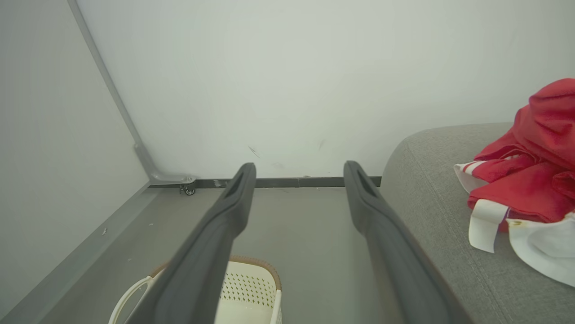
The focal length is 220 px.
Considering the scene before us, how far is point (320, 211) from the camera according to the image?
0.819m

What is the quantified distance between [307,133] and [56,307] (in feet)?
3.113

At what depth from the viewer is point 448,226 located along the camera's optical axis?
0.287 m

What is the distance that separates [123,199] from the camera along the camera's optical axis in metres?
0.875

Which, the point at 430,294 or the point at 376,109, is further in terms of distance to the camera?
the point at 376,109

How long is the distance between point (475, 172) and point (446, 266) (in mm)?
117

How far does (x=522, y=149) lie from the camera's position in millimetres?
239

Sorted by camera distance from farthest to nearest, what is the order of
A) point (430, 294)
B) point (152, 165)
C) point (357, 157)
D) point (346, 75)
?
1. point (152, 165)
2. point (357, 157)
3. point (346, 75)
4. point (430, 294)

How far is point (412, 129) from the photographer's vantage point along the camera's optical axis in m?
0.723

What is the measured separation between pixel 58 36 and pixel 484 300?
116.9 cm

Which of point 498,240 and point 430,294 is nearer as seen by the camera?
point 430,294

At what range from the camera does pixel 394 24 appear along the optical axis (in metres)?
0.577

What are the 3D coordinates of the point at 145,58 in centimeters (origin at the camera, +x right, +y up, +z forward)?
(-49.5, 41.7, 76.5)

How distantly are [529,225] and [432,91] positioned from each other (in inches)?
22.79

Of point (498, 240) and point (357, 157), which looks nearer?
point (498, 240)

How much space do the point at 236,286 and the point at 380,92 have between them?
0.684 m

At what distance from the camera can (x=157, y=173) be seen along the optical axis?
1014 millimetres

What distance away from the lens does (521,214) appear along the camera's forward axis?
21.5cm

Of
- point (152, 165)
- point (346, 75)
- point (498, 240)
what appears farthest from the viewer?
point (152, 165)

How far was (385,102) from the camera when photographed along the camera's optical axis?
0.694m

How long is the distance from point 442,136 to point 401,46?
0.332 meters

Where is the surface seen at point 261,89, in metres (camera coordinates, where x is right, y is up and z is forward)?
(-0.089, 0.296, 0.746)

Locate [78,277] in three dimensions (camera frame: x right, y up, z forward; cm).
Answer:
(-68.5, -32.4, 70.3)
